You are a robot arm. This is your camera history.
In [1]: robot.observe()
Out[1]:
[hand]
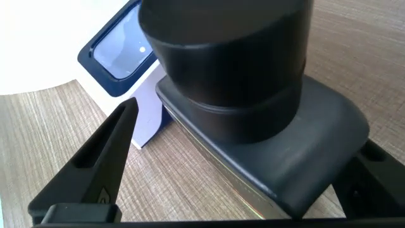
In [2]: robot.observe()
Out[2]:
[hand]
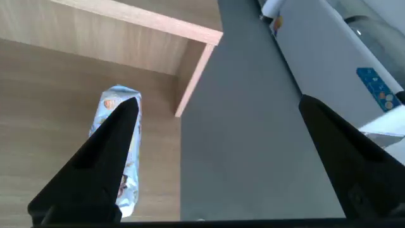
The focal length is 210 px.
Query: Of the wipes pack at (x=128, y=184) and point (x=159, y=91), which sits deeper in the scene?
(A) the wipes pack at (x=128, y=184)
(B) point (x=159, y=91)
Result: B
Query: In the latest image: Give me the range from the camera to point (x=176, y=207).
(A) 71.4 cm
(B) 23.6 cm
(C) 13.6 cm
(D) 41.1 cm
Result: D
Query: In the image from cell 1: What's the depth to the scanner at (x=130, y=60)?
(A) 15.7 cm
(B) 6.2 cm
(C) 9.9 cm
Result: A
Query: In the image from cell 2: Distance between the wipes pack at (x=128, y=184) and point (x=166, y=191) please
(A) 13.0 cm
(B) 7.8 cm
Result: A
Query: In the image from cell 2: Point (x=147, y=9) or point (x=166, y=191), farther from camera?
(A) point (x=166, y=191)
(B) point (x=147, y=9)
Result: A
